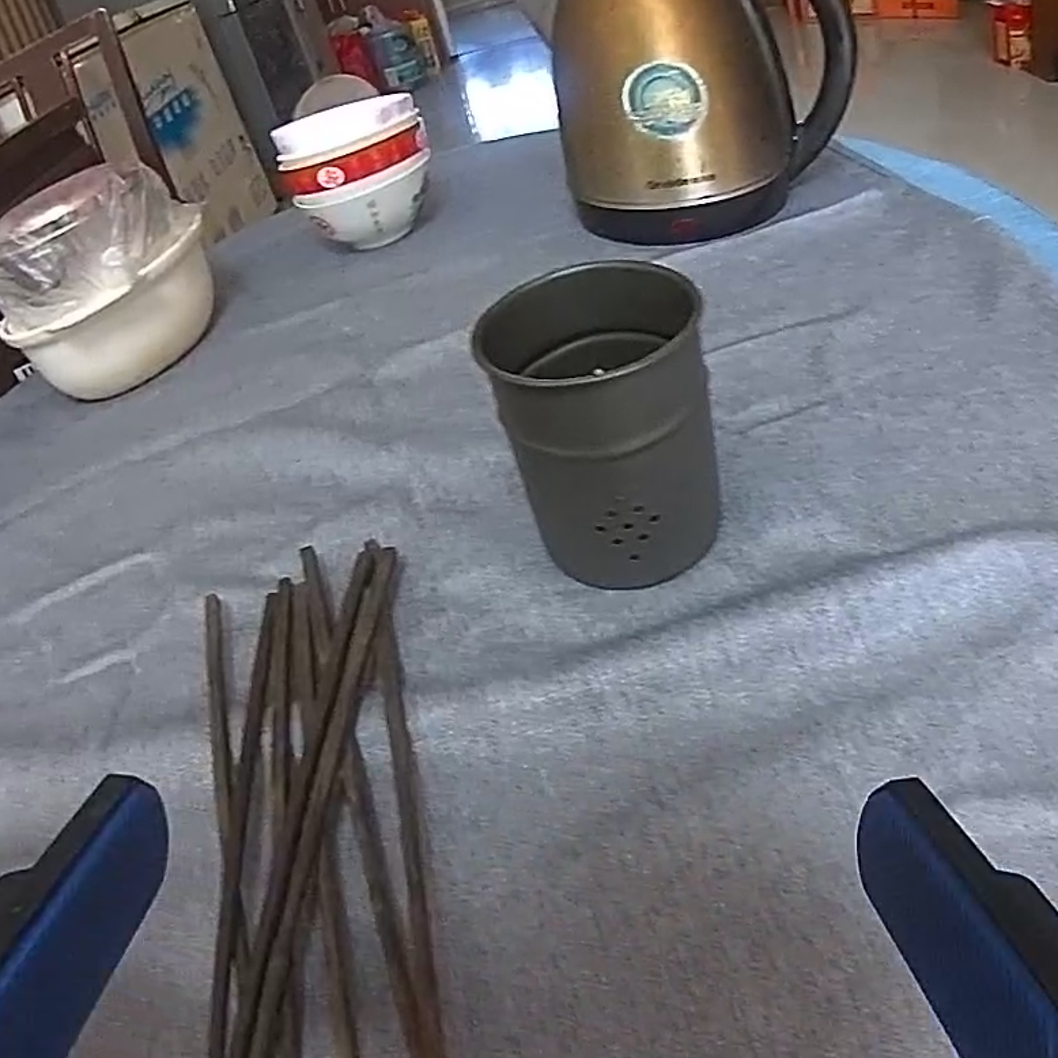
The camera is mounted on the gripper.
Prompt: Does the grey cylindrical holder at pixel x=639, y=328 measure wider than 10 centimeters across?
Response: no

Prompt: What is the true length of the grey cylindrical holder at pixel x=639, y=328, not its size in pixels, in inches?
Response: ~4.9 inches

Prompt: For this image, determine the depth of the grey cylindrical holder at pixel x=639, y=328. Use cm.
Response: ~32.2 centimeters

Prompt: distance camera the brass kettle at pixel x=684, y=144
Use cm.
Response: ~47.5 centimeters

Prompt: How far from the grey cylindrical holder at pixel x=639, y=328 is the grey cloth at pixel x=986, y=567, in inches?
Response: ~6.4 inches

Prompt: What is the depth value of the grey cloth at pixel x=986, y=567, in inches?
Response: ~10.7 inches

